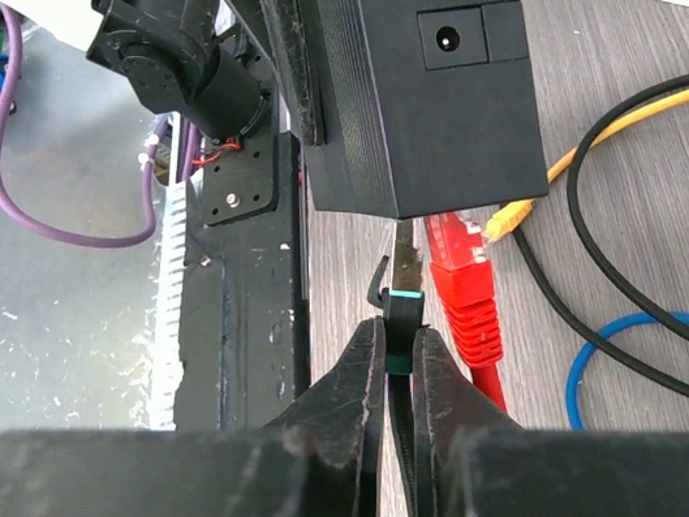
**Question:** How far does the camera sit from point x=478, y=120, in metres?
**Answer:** 0.092 meters

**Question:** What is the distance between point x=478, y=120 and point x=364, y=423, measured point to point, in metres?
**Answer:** 0.052 meters

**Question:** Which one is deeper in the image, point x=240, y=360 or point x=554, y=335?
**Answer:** point x=240, y=360

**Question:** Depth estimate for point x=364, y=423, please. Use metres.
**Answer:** 0.082 meters

